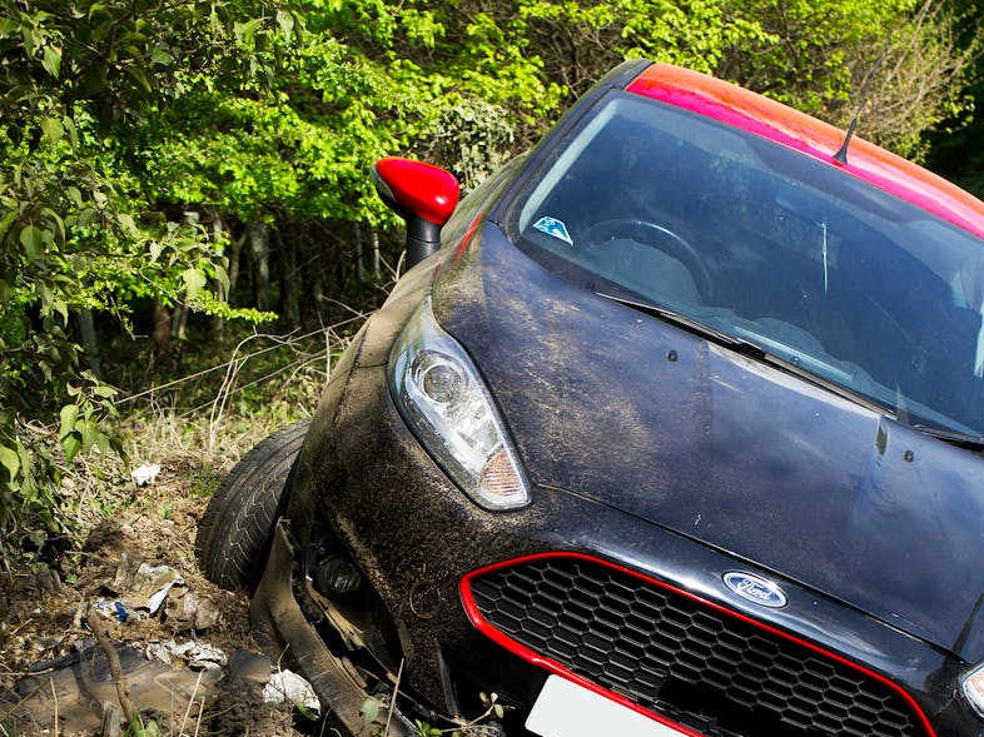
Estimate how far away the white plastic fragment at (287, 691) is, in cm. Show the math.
Opposite edges: (262, 691), (321, 705)
True span ≈ 14.0 cm
Span in pixels = √((321 - 262)² + (705 - 691)²) = 61 px
Focal length ≈ 1340 px
Depth = focal length · true span / span in pixels = 1340 · 14.0 / 61 = 307.5 cm
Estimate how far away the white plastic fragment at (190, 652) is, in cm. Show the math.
Opposite edges: (143, 648), (227, 659)
True span ≈ 21.7 cm
Span in pixels = √((227 - 143)² + (659 - 648)²) = 85 px
Depth = focal length · true span / span in pixels = 1340 · 21.7 / 85 = 342.1 cm
